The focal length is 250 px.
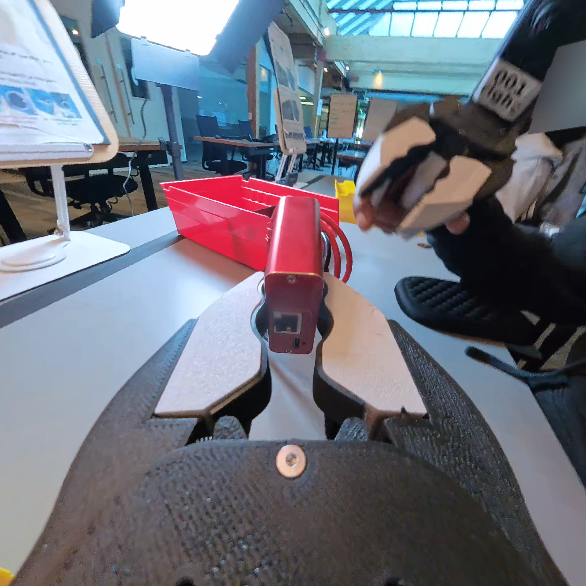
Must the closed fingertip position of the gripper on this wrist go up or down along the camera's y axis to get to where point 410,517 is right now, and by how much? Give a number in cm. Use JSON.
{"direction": "down", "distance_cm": 4.8}

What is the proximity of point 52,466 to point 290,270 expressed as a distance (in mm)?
221

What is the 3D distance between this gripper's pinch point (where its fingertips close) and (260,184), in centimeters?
51.8

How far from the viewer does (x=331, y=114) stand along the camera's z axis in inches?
86.09

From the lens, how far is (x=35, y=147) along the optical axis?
0.32m

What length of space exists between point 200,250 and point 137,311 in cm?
19.6

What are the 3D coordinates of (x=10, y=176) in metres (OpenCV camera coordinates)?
(-3.846, -1.581, 3.348)

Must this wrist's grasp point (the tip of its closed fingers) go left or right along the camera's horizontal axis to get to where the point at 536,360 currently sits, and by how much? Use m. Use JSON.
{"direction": "right", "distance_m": 0.312}

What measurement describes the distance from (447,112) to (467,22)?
7.41m

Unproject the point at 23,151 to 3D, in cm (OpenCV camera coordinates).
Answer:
(-33.8, -17.8, 30.8)

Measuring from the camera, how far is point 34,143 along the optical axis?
12.60 inches

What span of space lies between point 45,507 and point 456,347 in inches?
15.61

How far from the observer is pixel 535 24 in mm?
153

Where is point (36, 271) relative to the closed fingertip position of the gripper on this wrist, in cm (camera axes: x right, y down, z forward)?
(-37.5, -2.3, 21.5)

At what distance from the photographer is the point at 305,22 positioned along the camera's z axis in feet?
16.38

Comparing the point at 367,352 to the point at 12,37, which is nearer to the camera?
the point at 367,352

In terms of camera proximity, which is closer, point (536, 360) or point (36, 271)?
point (536, 360)

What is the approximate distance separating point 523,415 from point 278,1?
819 millimetres

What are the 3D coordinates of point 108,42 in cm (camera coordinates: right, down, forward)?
(-288.5, -391.0, 383.8)

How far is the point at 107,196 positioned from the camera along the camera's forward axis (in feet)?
6.43

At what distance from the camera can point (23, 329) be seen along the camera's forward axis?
0.27 metres

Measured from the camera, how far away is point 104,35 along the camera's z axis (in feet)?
12.32

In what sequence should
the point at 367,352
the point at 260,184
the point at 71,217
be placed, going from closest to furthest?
the point at 367,352 < the point at 260,184 < the point at 71,217

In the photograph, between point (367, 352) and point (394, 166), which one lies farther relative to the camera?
point (394, 166)

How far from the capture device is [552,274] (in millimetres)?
330

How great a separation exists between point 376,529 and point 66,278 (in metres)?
0.47

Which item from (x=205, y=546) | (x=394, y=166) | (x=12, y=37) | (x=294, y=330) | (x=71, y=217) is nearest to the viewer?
(x=205, y=546)
